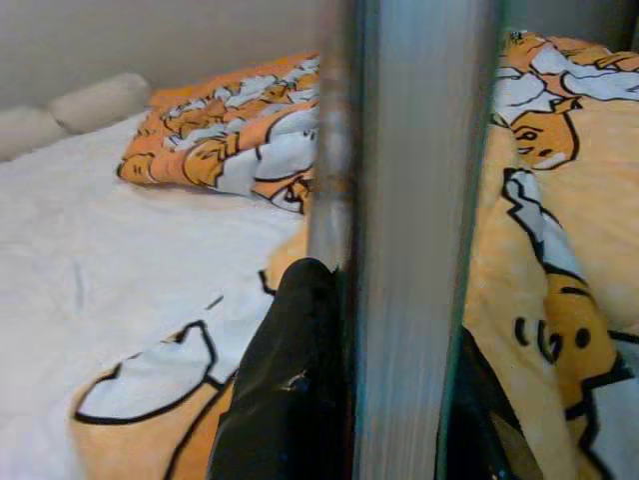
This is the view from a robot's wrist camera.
**Question:** The book at (419, 200) — depth?
a: 6.0 centimetres
b: 1.8 centimetres
c: 3.2 centimetres
**Answer:** a

**Question:** how far is point (300, 271) from the book at (419, 200) in real life
a: 1.7 centimetres
b: 3.6 centimetres
c: 8.0 centimetres
**Answer:** b

**Question:** What's the camera depth reading for point (488, 256)?
a: 18.4 centimetres
b: 30.4 centimetres
c: 50.1 centimetres
**Answer:** b

**Question:** What's the camera depth reading for point (8, 271)?
a: 15.3 centimetres
b: 30.2 centimetres
c: 59.3 centimetres
**Answer:** c

**Question:** depth of point (41, 310)
a: 49.1 centimetres
b: 22.8 centimetres
**Answer:** a

**Question:** Which of these two is further from the camera: point (300, 271), point (177, 459)?
a: point (177, 459)
b: point (300, 271)
**Answer:** a

